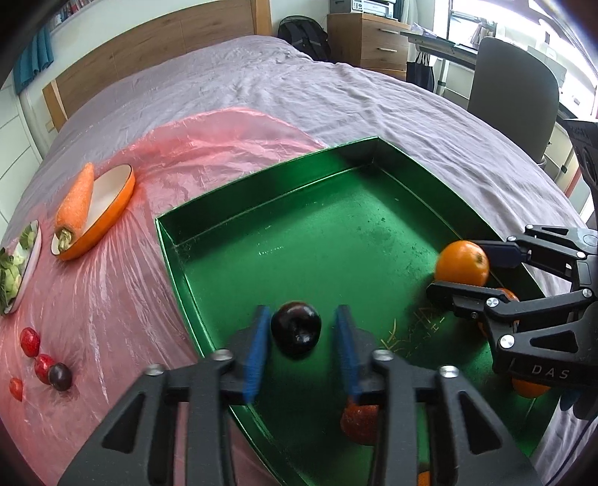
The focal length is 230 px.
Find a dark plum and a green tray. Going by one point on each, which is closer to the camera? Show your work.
Dark plum: pixel (296, 328), depth ≈ 10.9 cm
Green tray: pixel (284, 194), depth ≈ 19.5 cm
Depths: 10.9 < 19.5
Closer to the camera: dark plum
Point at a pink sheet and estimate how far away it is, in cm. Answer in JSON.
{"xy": [123, 284], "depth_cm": 14.8}
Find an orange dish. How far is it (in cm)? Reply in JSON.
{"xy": [112, 209], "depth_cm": 19.4}
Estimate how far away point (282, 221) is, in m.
0.18
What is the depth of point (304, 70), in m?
0.57
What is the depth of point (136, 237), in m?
0.18
